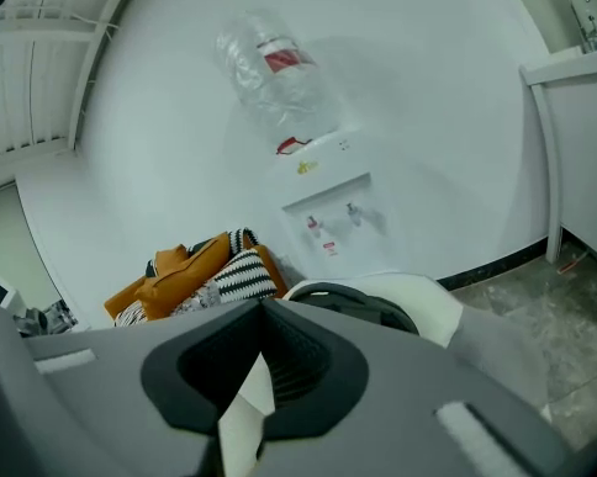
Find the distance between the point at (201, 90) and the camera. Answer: 686 millimetres from the camera.
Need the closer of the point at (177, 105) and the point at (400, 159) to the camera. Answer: The point at (400, 159), I think.
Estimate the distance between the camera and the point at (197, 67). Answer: 621 millimetres.
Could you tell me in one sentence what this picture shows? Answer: A wide-angle, tilted view past a grey and black gripper shows a white water dispenser with a clear bottle on top against a pale wall, with orange-brown and black-and-white striped fabric items to its left.
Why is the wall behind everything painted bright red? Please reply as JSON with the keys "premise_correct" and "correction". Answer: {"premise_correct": false, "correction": "The wall is not bright red; it is a plain, pale white."}
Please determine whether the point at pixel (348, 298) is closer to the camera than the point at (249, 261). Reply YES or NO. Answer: YES
